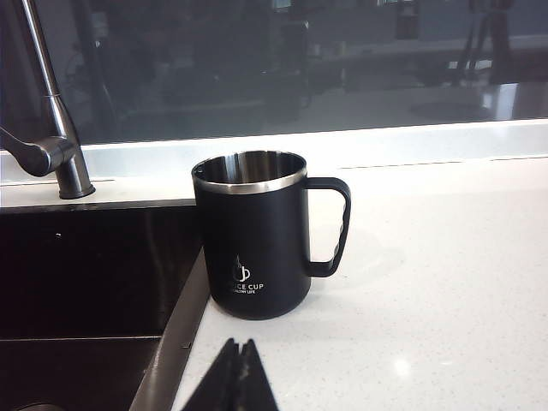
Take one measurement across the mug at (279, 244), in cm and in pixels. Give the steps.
Actual size: about 12.7 cm
Opposite edges: (265, 151), (290, 309)
Size in the image = sqrt((290 - 265)^2 + (309 - 151)^2) = 160 px
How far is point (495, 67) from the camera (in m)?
0.567
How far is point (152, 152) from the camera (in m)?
0.607
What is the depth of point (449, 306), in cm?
29.2
